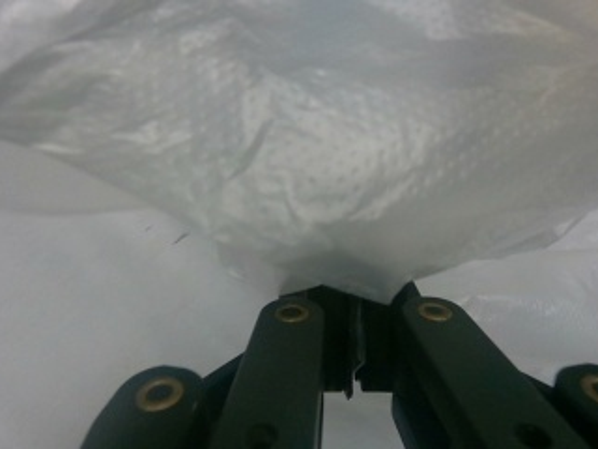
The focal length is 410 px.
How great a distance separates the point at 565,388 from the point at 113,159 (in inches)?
5.59

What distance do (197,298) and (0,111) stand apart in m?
0.097

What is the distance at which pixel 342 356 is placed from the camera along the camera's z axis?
3.20 inches

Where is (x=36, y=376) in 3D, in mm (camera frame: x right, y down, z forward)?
(-81, 47, 126)

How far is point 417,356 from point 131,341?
102 millimetres

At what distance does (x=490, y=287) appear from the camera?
154 millimetres

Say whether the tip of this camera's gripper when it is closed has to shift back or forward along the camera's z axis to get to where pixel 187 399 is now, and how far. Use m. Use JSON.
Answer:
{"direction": "back", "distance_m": 0.057}

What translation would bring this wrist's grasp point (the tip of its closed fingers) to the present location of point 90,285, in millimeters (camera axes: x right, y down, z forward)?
(-81, 14, 25)

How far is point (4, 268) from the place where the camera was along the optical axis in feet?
0.447

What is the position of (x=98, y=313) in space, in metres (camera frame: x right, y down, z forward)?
(-0.066, 0.029, 0.135)

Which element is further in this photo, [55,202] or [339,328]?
[55,202]

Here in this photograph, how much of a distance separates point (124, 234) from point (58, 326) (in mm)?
35

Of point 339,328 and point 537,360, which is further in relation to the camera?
point 537,360

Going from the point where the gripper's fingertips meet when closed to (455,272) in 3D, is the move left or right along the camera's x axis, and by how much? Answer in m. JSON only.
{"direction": "right", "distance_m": 0.049}

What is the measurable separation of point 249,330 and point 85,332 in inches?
2.12

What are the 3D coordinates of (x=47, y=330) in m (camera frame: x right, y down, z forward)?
(-0.081, 0.034, 0.131)

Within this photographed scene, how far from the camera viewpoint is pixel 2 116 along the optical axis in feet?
0.474

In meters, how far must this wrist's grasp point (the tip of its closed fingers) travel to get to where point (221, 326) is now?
0.052

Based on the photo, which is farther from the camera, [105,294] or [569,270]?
[569,270]

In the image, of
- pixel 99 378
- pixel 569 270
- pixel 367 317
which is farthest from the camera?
pixel 569 270

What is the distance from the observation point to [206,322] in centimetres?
13.8

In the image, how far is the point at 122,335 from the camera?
133 millimetres

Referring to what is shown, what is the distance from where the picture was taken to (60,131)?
14.5cm

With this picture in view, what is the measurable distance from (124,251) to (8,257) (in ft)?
0.123

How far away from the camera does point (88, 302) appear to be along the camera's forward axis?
0.445 feet

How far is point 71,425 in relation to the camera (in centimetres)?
12.3

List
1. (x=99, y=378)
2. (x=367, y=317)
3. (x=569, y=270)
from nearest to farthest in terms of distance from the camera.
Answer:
(x=367, y=317) → (x=99, y=378) → (x=569, y=270)
